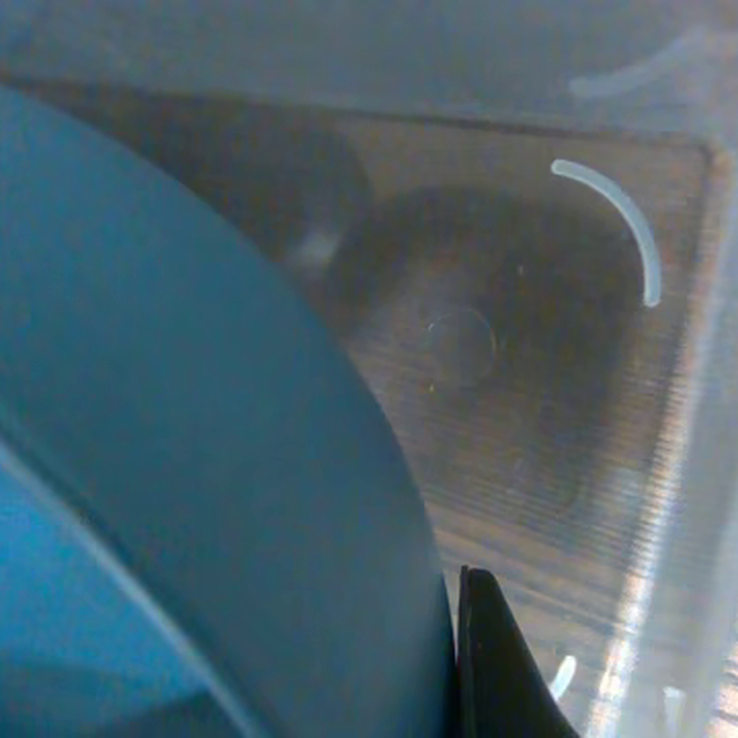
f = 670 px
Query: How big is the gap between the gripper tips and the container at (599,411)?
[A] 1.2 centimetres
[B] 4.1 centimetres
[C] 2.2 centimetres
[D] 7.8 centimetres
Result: D
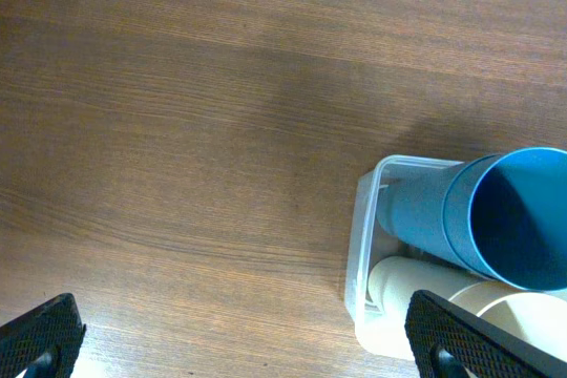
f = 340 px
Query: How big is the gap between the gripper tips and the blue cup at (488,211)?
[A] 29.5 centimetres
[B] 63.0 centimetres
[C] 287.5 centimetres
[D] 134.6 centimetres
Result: A
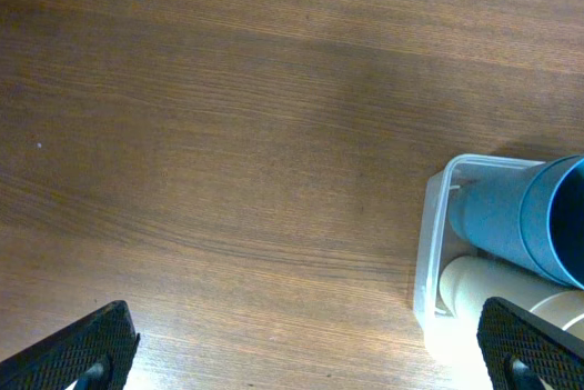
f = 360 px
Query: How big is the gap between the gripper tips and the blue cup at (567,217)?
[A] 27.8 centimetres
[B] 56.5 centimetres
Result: A
